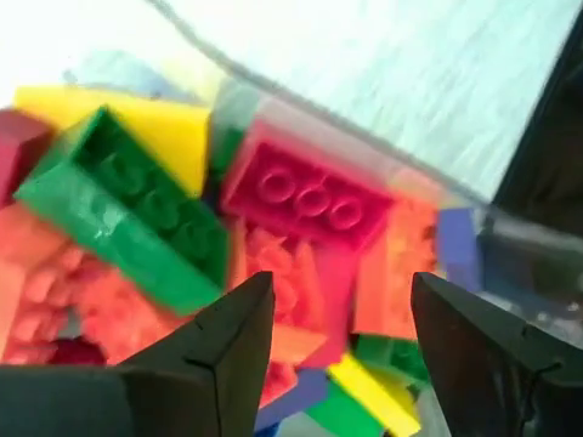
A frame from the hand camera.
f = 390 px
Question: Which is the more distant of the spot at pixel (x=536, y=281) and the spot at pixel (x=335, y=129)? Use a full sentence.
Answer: Checking the spot at pixel (x=536, y=281) against the spot at pixel (x=335, y=129), the farther from the camera turns out to be the spot at pixel (x=335, y=129).

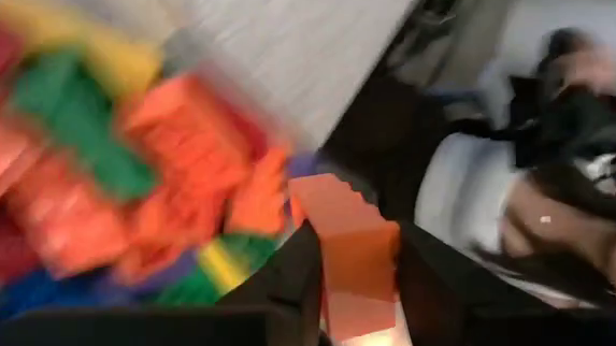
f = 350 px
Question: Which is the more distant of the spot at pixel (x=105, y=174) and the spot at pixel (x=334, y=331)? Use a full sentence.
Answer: Checking the spot at pixel (x=105, y=174) against the spot at pixel (x=334, y=331), the farther from the camera turns out to be the spot at pixel (x=105, y=174).

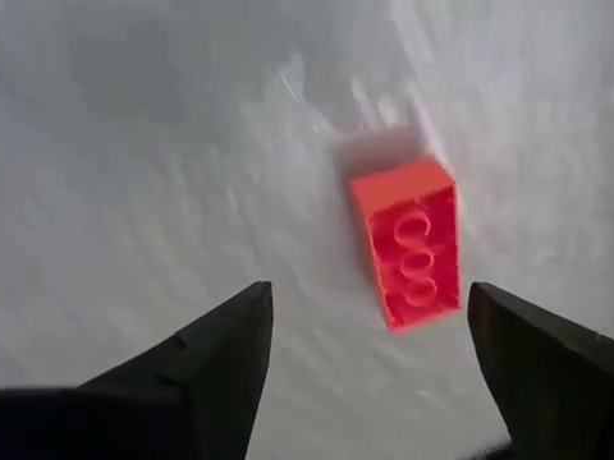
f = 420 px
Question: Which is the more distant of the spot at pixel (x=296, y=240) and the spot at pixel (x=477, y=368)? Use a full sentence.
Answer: Checking the spot at pixel (x=296, y=240) against the spot at pixel (x=477, y=368), the farther from the camera turns out to be the spot at pixel (x=477, y=368).

